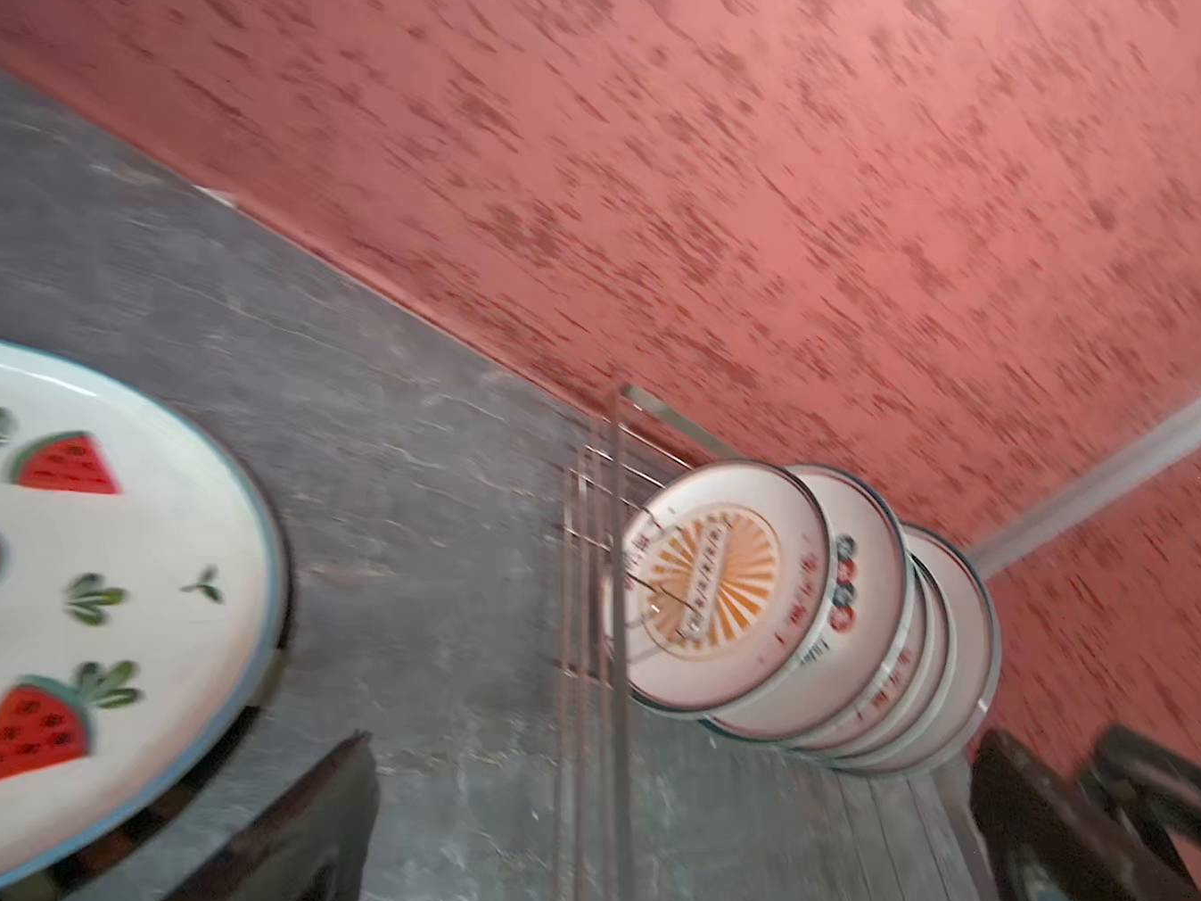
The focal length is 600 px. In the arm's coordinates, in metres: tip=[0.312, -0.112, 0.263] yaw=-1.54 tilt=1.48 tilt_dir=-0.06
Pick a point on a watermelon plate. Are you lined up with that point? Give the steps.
Watermelon plate: pixel (10, 597)
Spot straight below the gripper: below the image
Gap right in the image ~ -0.132 m
Gap up in the image ~ 0.107 m
Image right, in the arm's axes = (cos(yaw), sin(yaw)) = (cos(-1.54), sin(-1.54)) = (0.031, -1.000)
Image up, in the arm's axes = (-sin(yaw), cos(yaw)) = (1.000, 0.031)
Move = gap right * image right + gap up * image up = -0.132 * (0.031, -1.000) + 0.107 * (1.000, 0.031) = (0.103, 0.135) m
Goal = tip + move = (0.312, -0.112) + (0.103, 0.135) = (0.415, 0.023) m
Length of the move = sqrt(0.103**2 + 0.135**2) = 0.170 m
Lined up (within 0.02 m)? 0.170 >= 0.02, so no
